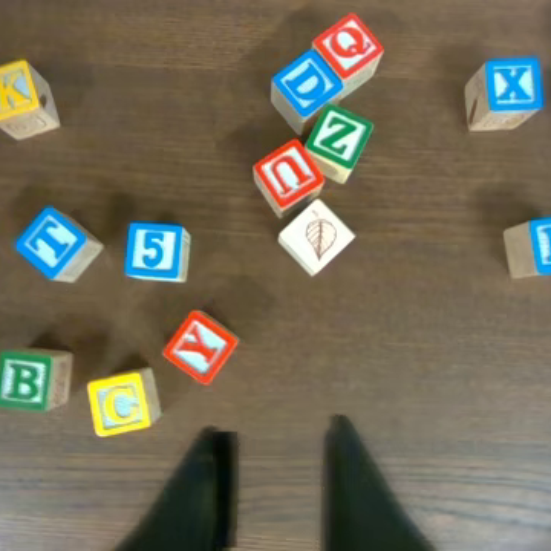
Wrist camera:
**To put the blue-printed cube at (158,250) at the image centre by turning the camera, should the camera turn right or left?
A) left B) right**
A) left

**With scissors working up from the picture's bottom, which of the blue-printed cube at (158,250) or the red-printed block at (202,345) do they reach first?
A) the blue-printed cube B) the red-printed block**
B) the red-printed block

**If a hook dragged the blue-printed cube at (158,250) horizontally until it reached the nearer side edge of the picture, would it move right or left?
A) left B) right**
A) left

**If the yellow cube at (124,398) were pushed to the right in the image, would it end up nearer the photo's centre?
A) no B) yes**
B) yes

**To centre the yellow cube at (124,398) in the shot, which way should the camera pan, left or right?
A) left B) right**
A) left

